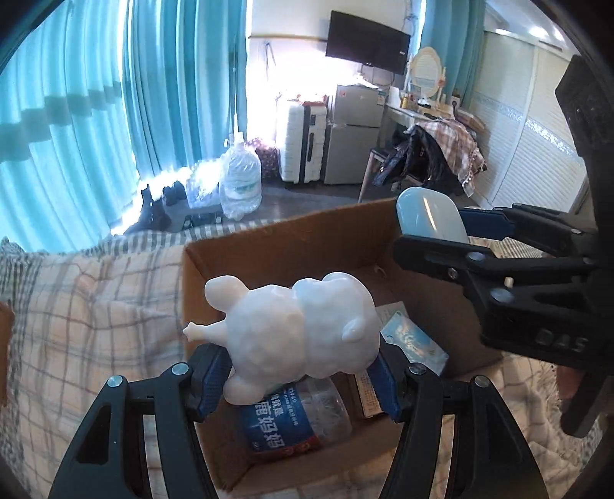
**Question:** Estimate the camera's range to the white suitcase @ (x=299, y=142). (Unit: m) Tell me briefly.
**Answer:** About 1.48 m from the camera.

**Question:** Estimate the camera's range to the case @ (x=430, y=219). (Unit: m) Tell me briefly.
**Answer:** About 0.11 m from the camera.

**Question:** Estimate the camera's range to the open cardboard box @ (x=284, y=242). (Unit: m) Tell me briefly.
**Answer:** About 0.22 m from the camera.

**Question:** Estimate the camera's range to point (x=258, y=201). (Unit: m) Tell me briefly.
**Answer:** About 1.58 m from the camera.

